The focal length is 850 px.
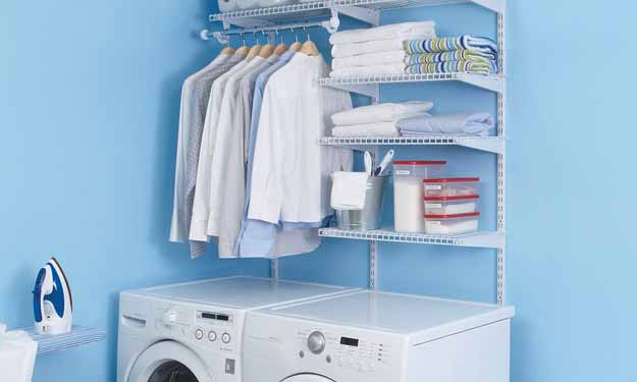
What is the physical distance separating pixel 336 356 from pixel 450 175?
95 cm

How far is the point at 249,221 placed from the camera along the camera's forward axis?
3.02 m

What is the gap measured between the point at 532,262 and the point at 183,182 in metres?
1.35

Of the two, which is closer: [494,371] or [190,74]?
[494,371]

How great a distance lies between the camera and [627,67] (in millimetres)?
2764

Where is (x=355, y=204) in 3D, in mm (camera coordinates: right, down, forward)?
(130, 47, 3010)

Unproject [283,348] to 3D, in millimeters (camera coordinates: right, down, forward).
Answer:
(-110, 502, 2693)

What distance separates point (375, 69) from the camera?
118 inches

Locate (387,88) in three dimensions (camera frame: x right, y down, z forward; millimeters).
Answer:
(273, -406, 3346)

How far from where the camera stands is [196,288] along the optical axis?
3.36 metres

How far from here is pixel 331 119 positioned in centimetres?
319

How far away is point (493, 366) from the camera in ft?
9.32

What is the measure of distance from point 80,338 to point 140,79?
1.06 meters

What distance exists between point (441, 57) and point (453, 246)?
75cm

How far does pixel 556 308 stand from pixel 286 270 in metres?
1.24

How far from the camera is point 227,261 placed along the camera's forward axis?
375cm

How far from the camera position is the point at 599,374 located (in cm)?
284

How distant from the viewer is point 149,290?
3.29 metres

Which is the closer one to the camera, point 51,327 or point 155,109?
point 51,327

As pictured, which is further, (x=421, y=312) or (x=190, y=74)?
(x=190, y=74)

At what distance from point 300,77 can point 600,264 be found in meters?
1.25
